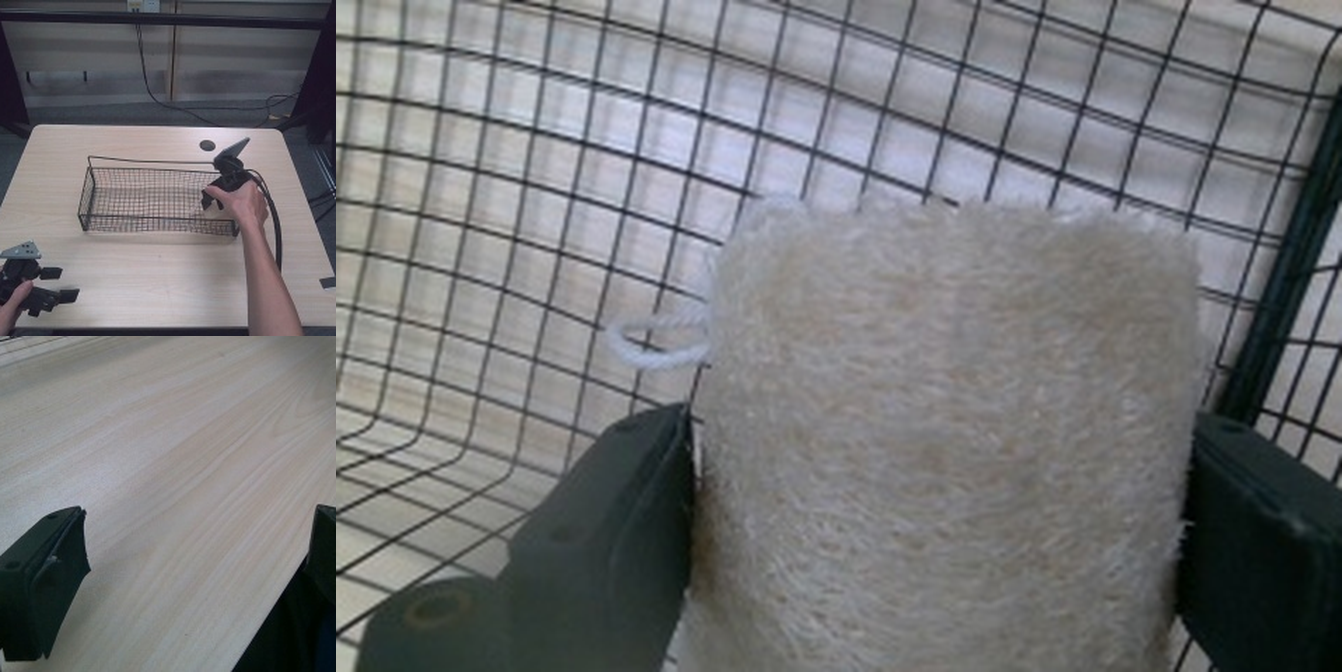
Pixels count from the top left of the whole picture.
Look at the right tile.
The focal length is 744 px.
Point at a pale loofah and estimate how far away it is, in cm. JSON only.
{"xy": [944, 496], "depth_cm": 7.0}
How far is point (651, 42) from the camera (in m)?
0.157
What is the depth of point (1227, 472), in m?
0.079
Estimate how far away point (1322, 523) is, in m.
0.067
